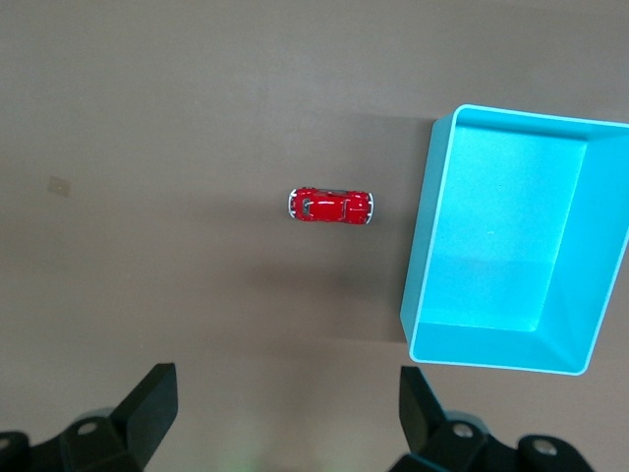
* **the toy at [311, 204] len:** 11.2 centimetres
